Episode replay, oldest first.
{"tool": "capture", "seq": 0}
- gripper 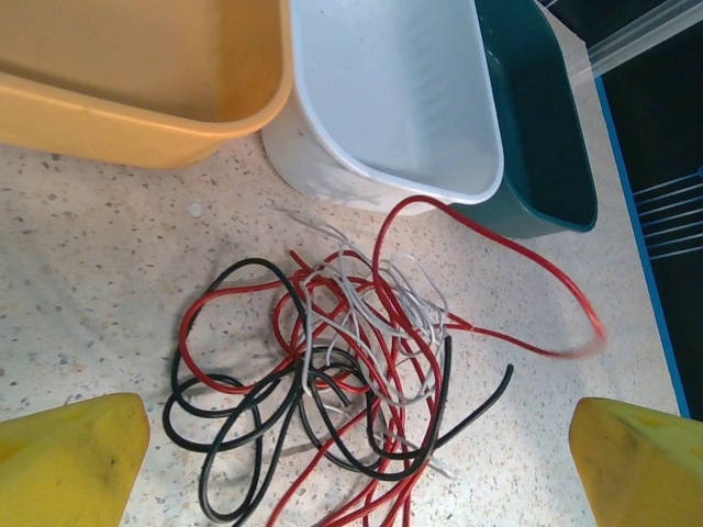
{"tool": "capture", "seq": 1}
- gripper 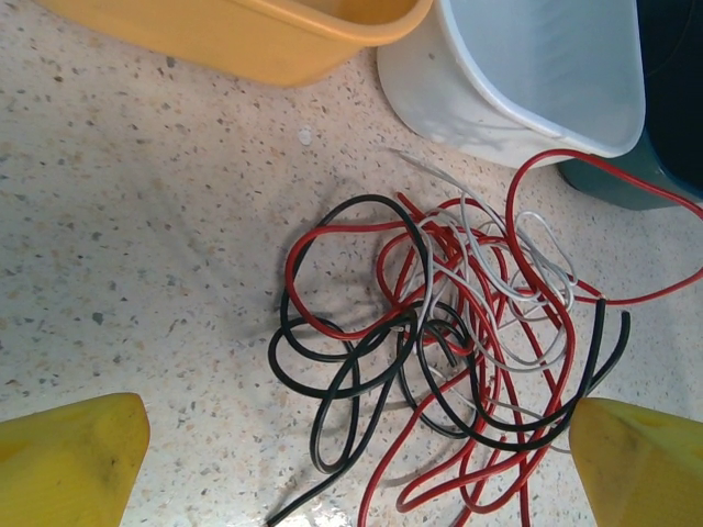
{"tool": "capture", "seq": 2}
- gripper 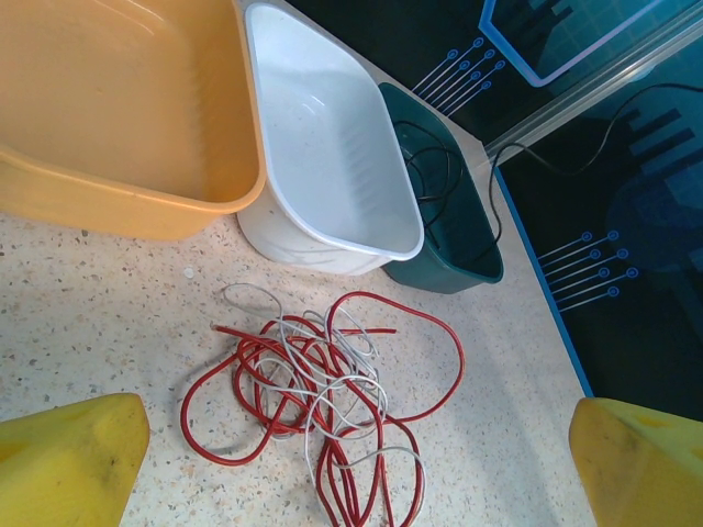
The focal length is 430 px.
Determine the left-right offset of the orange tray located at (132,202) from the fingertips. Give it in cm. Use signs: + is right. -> -11.1
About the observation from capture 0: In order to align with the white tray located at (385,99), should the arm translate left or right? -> right
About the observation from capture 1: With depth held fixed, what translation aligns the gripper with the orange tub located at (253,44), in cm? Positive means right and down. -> -3.8, -7.3
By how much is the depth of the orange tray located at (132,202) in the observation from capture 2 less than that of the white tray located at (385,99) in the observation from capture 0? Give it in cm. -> 12.4
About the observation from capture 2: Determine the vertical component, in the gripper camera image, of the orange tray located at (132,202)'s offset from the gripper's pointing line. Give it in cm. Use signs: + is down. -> -0.4
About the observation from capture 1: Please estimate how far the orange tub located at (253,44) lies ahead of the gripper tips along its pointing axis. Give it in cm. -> 9.9
